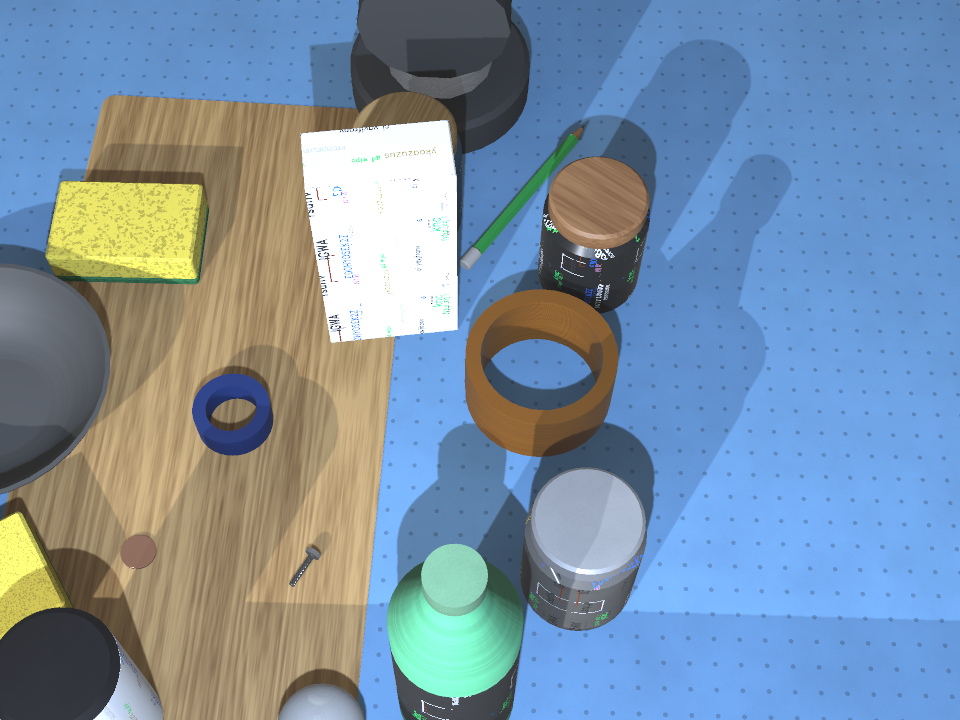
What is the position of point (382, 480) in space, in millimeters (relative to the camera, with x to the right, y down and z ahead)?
(-61, 76, 871)

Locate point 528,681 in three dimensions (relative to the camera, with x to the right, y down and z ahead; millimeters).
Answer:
(28, 188, 812)

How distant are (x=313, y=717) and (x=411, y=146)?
12.52 inches

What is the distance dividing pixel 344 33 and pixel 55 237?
0.27 meters

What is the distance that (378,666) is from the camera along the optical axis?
2.674 feet

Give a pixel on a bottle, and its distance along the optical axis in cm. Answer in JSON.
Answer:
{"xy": [455, 638], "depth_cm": 64.5}

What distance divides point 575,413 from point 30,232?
40.2cm

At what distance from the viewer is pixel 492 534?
0.85 m

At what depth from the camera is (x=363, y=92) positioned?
973mm

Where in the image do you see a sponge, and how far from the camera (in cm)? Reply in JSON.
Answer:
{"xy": [128, 232], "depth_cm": 91.9}

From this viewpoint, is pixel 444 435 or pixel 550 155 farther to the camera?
pixel 550 155

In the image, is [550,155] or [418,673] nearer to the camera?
[418,673]

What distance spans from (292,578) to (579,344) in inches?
9.33

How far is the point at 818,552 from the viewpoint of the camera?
852 mm

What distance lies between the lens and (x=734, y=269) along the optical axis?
947 millimetres

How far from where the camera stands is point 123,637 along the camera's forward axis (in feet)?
2.69

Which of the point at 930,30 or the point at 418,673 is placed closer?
the point at 418,673

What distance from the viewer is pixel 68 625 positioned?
0.70 meters

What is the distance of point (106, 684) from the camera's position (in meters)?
0.69
